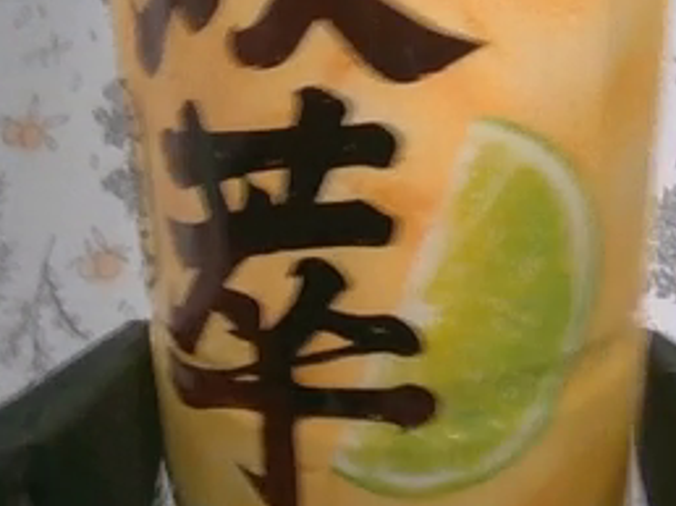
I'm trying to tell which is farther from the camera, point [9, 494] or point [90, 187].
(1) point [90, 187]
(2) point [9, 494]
1
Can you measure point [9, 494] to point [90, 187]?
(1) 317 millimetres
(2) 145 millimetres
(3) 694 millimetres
1
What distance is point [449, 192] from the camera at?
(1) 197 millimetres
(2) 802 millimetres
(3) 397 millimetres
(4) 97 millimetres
4
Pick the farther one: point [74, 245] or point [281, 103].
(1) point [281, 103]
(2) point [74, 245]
2
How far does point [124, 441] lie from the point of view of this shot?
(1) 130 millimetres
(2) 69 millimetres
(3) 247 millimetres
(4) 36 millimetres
1
